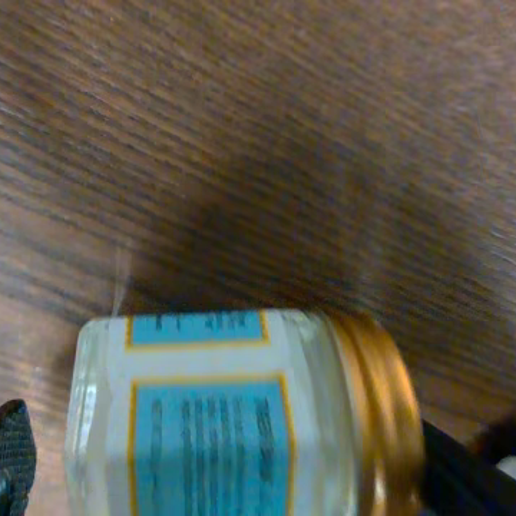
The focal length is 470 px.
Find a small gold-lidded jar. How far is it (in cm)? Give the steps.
Position in the image: (245, 409)
Edge pixels: (69, 412), (417, 412)
Apparent size = 417 - 69 = 348 px
Real size ≈ 5.7 cm
Depth = focal length × real size / apparent size = 470 × 5.7 / 348 = 7.7 cm
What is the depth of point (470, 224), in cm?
9.9
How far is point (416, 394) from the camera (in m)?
0.11
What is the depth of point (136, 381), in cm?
7.6
